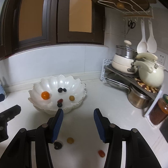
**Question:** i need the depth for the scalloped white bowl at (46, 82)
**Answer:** Estimated at 42.7 centimetres.

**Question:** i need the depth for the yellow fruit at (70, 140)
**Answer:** Estimated at 19.8 centimetres.

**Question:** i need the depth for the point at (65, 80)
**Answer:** Estimated at 46.1 centimetres.

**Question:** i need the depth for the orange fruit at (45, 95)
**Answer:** Estimated at 35.0 centimetres.

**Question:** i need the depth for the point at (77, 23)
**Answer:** Estimated at 43.2 centimetres.

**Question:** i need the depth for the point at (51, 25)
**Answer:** Estimated at 37.2 centimetres.

